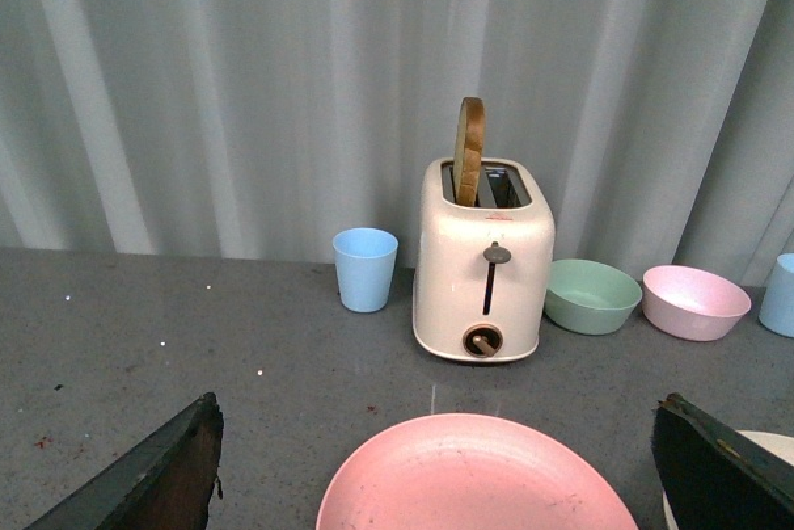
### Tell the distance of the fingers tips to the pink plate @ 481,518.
about 33.9 cm

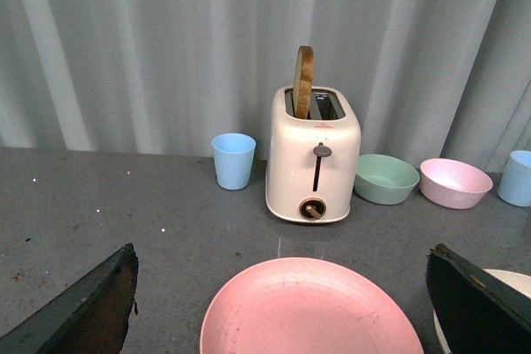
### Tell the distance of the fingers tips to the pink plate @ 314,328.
about 34.0 cm

